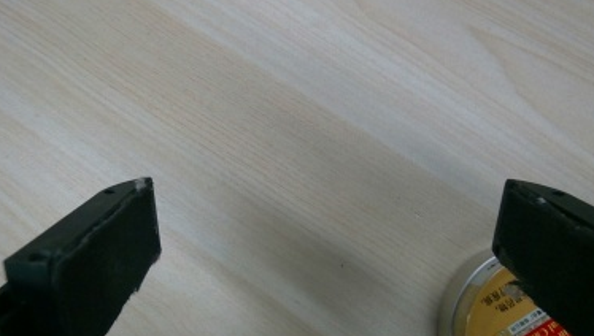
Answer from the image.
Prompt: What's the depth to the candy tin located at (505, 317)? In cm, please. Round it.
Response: 12 centimetres.

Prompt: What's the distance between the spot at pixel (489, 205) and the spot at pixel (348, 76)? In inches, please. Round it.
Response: 3 inches.

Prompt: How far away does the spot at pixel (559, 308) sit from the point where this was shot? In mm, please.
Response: 70 millimetres.

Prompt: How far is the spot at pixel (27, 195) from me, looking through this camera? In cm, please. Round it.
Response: 15 centimetres.

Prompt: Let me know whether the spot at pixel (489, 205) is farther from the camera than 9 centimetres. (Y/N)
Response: Y.

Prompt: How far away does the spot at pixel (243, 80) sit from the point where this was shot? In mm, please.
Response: 157 millimetres.

